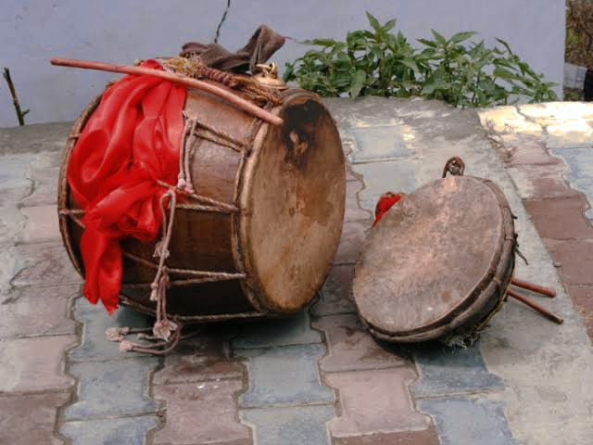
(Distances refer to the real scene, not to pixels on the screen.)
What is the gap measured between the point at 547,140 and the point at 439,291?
202 cm

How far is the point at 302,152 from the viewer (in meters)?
3.30

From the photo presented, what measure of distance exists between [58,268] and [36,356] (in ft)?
2.03

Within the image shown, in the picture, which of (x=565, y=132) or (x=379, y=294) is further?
(x=565, y=132)

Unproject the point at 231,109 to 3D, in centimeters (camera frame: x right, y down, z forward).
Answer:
(-21, -37, 309)

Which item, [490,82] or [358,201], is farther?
[490,82]

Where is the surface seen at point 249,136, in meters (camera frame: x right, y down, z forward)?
(-0.15, -0.27, 3.02)

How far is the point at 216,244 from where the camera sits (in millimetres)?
3031

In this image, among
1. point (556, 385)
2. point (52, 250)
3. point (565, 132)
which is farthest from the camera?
point (565, 132)

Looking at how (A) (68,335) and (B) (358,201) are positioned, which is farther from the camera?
(B) (358,201)

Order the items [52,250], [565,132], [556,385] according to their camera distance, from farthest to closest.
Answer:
[565,132] > [52,250] > [556,385]

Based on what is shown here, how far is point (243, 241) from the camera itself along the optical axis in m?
3.00

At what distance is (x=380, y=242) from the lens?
11.6 ft

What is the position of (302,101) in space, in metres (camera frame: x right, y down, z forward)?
(0.02, -0.42, 3.27)

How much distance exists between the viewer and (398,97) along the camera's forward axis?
214 inches

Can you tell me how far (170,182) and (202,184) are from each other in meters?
0.11

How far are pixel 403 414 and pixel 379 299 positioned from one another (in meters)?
0.46

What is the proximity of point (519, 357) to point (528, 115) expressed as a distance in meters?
2.26

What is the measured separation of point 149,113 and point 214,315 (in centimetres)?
73

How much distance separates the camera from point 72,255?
325cm

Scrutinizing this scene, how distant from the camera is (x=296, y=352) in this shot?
11.0 feet

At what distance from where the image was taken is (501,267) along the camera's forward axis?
3.07 m

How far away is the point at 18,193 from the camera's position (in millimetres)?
4547
